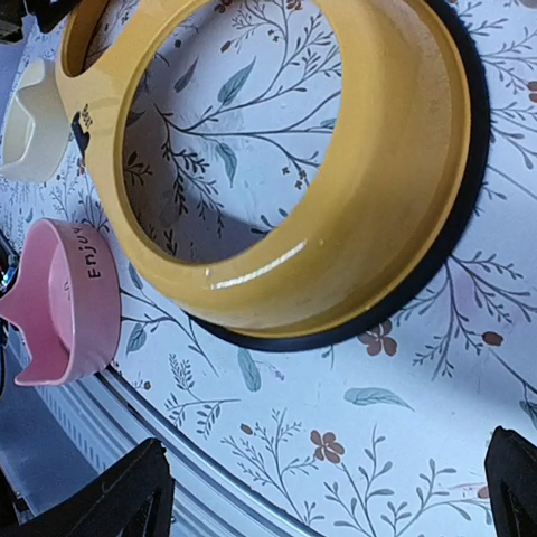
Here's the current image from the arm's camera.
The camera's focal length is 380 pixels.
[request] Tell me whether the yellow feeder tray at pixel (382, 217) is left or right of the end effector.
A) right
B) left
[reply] A) right
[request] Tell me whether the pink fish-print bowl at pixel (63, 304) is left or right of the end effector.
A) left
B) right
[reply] A) left
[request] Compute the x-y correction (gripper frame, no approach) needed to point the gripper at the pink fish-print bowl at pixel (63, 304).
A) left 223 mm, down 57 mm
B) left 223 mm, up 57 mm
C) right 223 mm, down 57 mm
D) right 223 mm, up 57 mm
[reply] A) left 223 mm, down 57 mm
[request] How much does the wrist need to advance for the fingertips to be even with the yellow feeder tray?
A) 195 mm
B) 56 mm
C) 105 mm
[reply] B) 56 mm
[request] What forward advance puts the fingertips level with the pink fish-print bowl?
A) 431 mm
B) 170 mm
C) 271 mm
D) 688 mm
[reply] B) 170 mm
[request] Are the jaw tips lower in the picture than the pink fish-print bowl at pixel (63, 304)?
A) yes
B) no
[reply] A) yes
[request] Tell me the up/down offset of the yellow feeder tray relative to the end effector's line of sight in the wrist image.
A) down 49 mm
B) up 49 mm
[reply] B) up 49 mm
